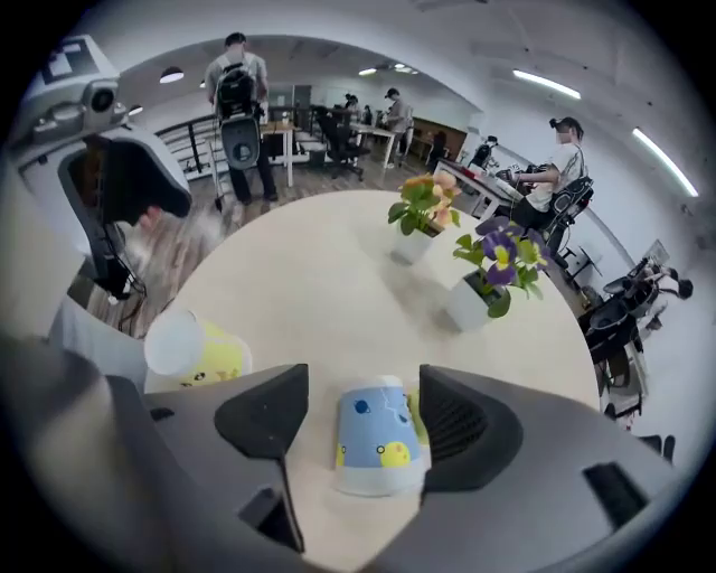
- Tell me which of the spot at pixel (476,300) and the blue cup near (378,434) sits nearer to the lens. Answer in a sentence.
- Checking the spot at pixel (476,300) against the blue cup near (378,434), the one with less depth is the blue cup near (378,434).
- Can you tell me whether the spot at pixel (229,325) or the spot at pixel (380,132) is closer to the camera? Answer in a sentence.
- Of the spot at pixel (229,325) and the spot at pixel (380,132), the camera is closer to the spot at pixel (229,325).
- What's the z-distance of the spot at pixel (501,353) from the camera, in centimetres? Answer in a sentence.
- Relative to the camera, the spot at pixel (501,353) sits at a depth of 21.4 cm.
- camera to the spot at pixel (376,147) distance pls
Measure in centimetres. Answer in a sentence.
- In this image, the depth of the spot at pixel (376,147) is roughly 321.0 cm.
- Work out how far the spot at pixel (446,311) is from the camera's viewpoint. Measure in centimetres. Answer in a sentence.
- Relative to the camera, the spot at pixel (446,311) sits at a depth of 24.5 cm.
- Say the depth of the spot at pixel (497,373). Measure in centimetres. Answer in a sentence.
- From the viewpoint of this photo, the spot at pixel (497,373) is 19.3 cm away.
